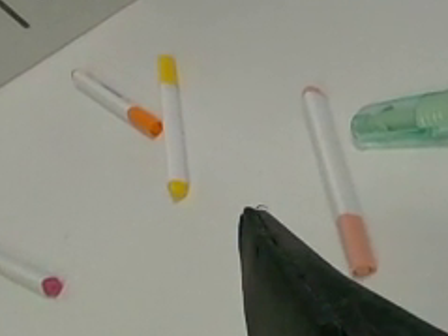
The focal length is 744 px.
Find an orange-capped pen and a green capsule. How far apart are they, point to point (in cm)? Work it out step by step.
Orange-capped pen: pixel (116, 102), depth ≈ 53.6 cm
Green capsule: pixel (439, 117), depth ≈ 36.1 cm
Gap across the image ≈ 16.4 cm
Depth gap = 53.6 − 36.1 = 17.5 cm
Straight-line distance = √(gap across the image² + depth gap²) = √(16.4² + 17.5²) = 24.0 cm
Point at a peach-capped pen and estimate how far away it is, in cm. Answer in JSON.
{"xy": [336, 179], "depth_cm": 38.7}
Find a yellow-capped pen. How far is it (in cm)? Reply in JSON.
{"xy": [173, 126], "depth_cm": 48.6}
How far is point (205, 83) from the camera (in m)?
0.497
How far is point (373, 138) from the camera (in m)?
0.387
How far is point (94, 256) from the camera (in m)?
0.474
